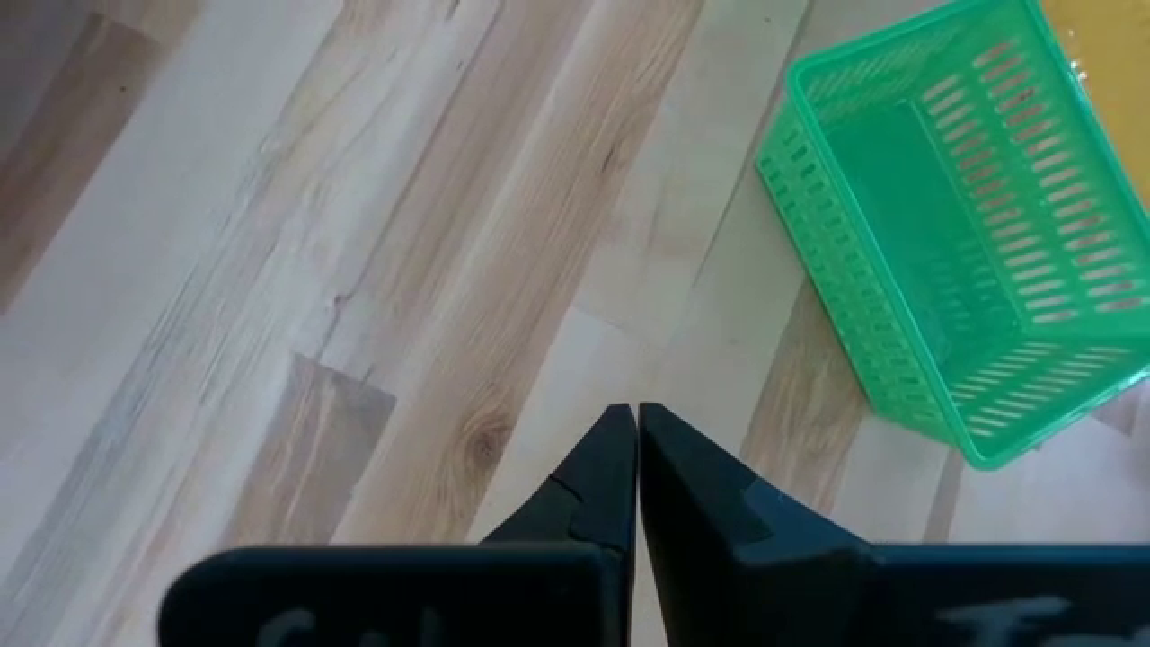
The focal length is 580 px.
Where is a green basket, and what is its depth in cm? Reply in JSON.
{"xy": [944, 177], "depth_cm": 26.7}
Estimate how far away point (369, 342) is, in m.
0.216
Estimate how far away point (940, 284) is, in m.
0.261
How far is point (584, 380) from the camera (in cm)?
22.8
